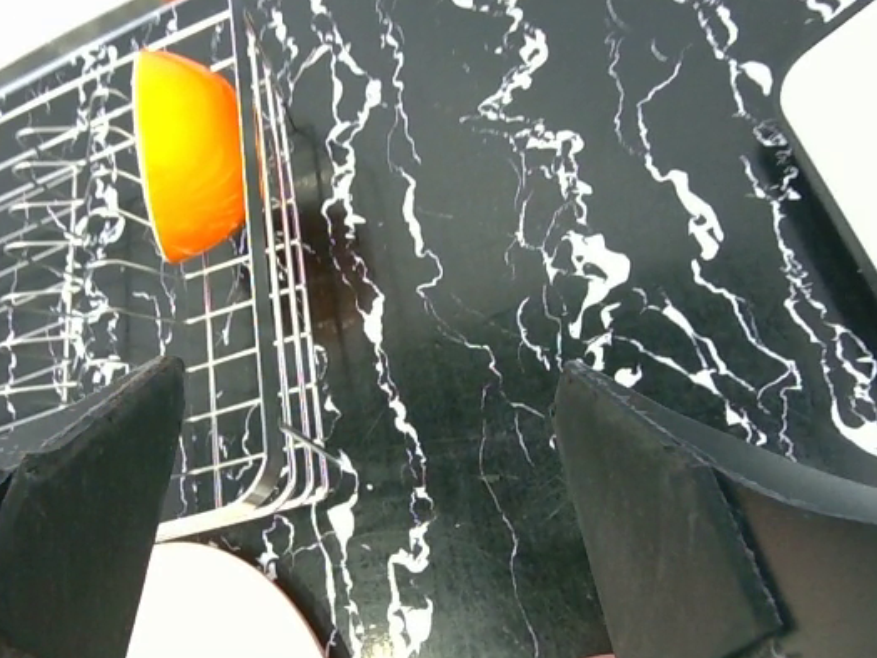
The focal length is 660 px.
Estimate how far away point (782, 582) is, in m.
0.066
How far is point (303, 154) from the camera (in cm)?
44.2
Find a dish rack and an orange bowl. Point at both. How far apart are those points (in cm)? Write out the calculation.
Dish rack: at (0, 276), depth ≈ 51.8 cm
Orange bowl: at (186, 114), depth ≈ 32.0 cm
Gap in the image plane ≈ 21.7 cm
Depth gap = 51.8 - 32.0 = 19.8 cm
Straight-line distance = √(gap in the image plane² + depth gap²) = √(21.7² + 19.8²) = 29.4 cm
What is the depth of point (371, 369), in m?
0.365
